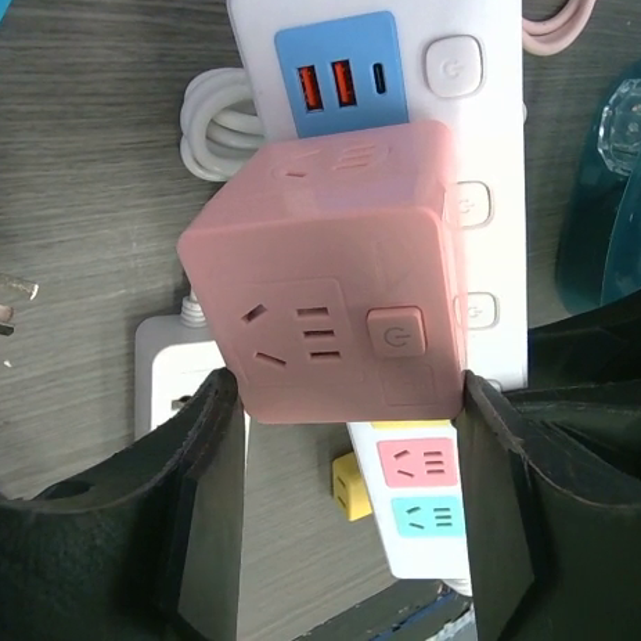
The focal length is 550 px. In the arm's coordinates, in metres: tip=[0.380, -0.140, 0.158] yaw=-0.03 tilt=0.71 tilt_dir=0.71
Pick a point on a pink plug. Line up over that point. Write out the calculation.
Pink plug: at (323, 260)
Where the gripper would land: (357, 378)
Offset right in the image ≈ -0.018 m
Offset up in the image ≈ 0.041 m
Image right, in the arm's axes = (cos(yaw), sin(yaw)) = (cos(-0.03), sin(-0.03)) = (1.000, -0.030)
Image up, in the arm's axes = (-sin(yaw), cos(yaw)) = (0.030, 1.000)
Move = offset right · image right + offset up · image up = -0.018 · (1.000, -0.030) + 0.041 · (0.030, 1.000) = (-0.017, 0.042) m
Target = tip + move = (0.380, -0.140) + (-0.017, 0.042) = (0.363, -0.098) m
Distance to move = √((-0.017)² + 0.042²) = 0.045 m
Lined up already (within 0.02 m)? 0.045 ≥ 0.02, so no
